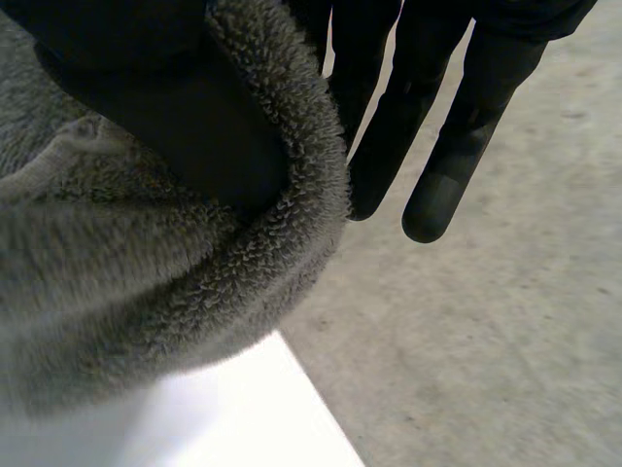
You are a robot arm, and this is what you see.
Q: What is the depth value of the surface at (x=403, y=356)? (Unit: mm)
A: 611 mm
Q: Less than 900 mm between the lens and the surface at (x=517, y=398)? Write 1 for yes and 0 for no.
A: 1
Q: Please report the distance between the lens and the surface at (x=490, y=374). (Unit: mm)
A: 567 mm
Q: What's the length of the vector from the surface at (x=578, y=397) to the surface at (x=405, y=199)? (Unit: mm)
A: 368 mm
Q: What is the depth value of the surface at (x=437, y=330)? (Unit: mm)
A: 595 mm
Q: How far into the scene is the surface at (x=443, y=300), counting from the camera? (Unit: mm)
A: 594 mm
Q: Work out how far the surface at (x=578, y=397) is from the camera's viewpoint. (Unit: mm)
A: 528 mm
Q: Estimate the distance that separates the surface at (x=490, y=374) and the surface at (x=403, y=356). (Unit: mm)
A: 127 mm
